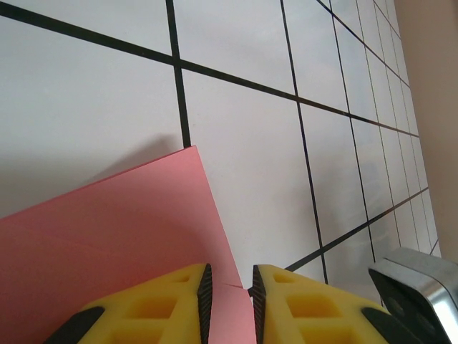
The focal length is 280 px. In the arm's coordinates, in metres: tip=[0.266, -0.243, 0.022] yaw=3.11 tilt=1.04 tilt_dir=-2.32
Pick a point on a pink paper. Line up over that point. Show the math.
Pink paper: at (145, 222)
Going straight down, the gripper lands at: (196, 273)
Error right in the image ≈ -0.024 m
Error up in the image ≈ 0.017 m
Image right, in the arm's axes = (cos(yaw), sin(yaw)) = (cos(3.11), sin(3.11)) = (-1.000, 0.032)
Image up, in the arm's axes = (-sin(yaw), cos(yaw)) = (-0.032, -1.000)
Move = error right × image right + error up × image up = -0.024 × (-1.000, 0.032) + 0.017 × (-0.032, -1.000) = (0.023, -0.018) m
Goal = tip + move = (0.266, -0.243) + (0.023, -0.018) = (0.289, -0.261) m
Distance to move = √(0.023² + (-0.018)²) = 0.029 m
Already lined up (within 0.02 m)? 0.029 ≥ 0.02, so no
